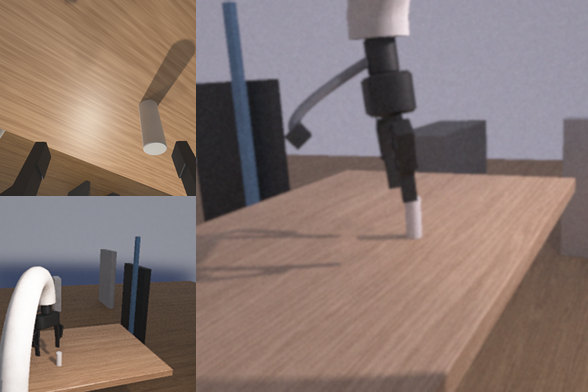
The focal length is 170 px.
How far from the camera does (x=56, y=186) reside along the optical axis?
6.782ft

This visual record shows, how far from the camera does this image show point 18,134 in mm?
269

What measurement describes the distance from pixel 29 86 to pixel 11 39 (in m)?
0.055

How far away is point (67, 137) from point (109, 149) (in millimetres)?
69

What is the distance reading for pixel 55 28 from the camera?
0.513 feet

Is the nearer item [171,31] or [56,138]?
[171,31]

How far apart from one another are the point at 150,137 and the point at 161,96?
0.190ft

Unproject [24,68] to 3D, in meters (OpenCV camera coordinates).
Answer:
(-0.078, -0.032, 0.188)

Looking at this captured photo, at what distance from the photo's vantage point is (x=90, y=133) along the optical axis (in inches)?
9.83

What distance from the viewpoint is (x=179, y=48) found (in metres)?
0.154

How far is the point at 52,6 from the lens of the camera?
145 mm

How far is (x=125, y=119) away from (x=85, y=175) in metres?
1.793

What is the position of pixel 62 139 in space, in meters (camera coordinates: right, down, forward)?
(-0.055, 0.065, 0.267)

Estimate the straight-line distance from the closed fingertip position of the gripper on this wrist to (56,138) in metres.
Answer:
0.149

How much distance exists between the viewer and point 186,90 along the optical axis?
183 millimetres

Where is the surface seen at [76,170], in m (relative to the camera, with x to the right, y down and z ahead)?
(-0.222, 0.751, 1.765)

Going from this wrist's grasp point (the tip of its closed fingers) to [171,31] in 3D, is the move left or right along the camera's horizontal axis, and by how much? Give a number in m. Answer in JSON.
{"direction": "right", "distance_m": 0.054}

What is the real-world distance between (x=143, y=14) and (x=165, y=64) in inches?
2.11

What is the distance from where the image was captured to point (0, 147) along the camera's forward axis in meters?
1.593

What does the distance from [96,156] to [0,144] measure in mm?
1559

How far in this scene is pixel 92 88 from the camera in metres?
0.196
